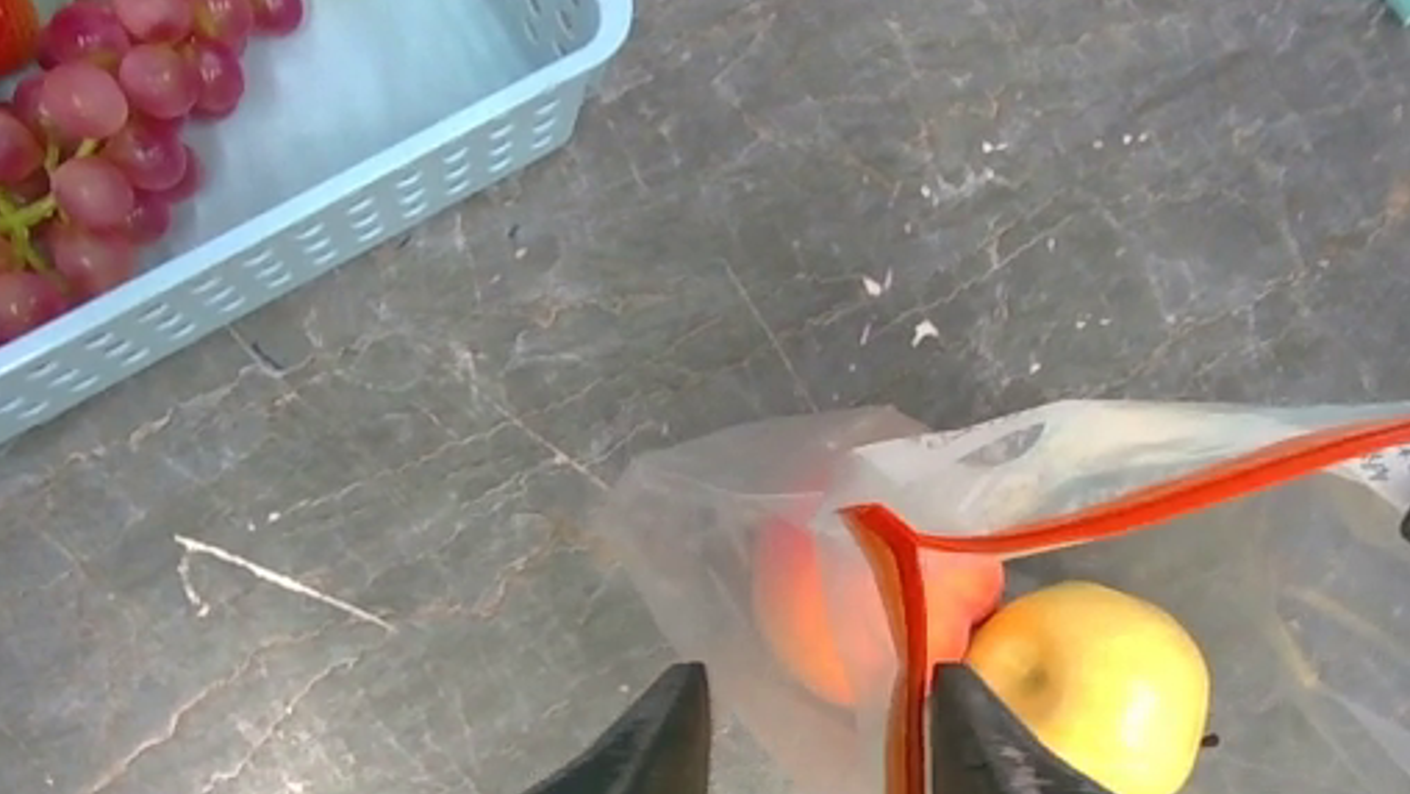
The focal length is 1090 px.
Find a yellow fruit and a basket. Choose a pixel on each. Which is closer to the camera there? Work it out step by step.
Yellow fruit: pixel (1097, 670), depth ≈ 31.2 cm
Basket: pixel (467, 20), depth ≈ 34.8 cm
Comparison: 31.2 < 34.8
Closer: yellow fruit
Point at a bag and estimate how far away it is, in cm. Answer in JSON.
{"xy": [1250, 534], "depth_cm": 43.8}
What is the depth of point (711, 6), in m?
0.375
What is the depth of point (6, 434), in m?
0.304
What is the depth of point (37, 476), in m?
0.315
